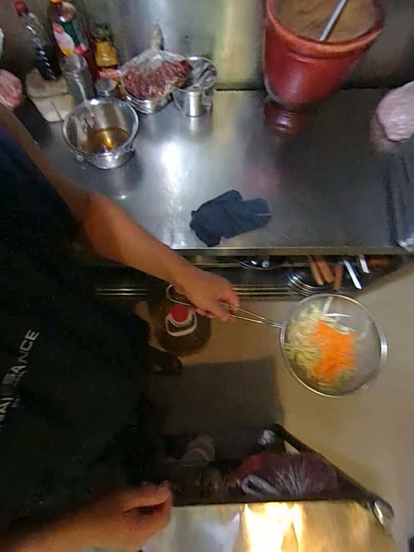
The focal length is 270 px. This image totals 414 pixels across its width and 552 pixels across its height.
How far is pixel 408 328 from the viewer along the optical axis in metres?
1.588

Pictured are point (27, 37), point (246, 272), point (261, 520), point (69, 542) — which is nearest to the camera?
point (69, 542)

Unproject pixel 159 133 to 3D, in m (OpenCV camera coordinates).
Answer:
(-0.159, -0.460, 0.904)

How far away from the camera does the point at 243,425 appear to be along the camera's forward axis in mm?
1261

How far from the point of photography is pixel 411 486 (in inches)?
50.08

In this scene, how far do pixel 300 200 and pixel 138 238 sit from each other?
55.1 cm

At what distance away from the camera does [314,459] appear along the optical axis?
0.751 m

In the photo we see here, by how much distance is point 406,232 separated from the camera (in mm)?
767

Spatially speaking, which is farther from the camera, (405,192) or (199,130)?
(199,130)

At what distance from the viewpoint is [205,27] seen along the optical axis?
820 mm

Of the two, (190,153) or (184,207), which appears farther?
(190,153)

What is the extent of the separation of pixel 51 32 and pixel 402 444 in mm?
2182

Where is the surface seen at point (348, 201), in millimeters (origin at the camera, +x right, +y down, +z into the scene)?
(403, -209, 816)

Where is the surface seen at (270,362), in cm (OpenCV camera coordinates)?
(34.2, 48.2, 148.2)

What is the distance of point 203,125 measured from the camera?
90.6 centimetres

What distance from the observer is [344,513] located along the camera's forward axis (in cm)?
56.7

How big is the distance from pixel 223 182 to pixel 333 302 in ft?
1.540

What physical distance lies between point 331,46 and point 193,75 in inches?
15.39

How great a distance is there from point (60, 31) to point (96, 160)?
1.066 ft

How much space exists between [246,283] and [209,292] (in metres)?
0.882

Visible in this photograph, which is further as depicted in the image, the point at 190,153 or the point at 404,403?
the point at 404,403

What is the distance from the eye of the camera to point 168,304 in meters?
1.241

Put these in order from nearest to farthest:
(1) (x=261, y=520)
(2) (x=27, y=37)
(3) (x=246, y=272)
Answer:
(1) (x=261, y=520)
(2) (x=27, y=37)
(3) (x=246, y=272)
